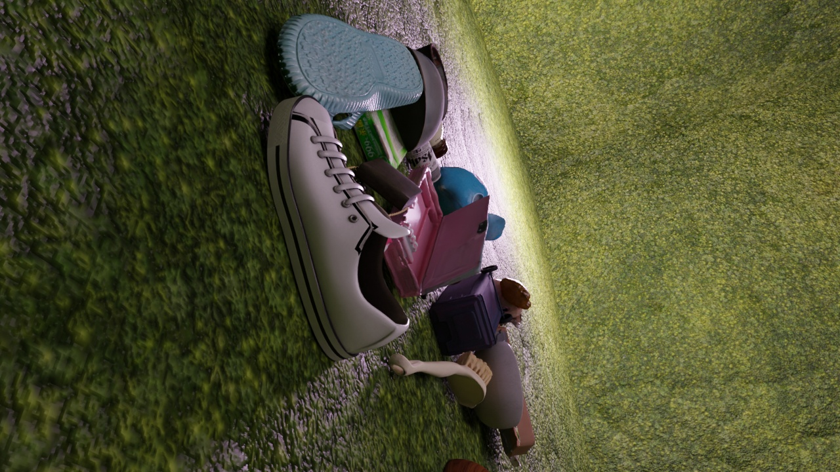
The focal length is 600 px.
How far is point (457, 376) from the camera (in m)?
0.749
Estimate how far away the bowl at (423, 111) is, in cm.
87.5
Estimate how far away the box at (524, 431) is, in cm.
106.3
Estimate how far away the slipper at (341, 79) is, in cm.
69.4
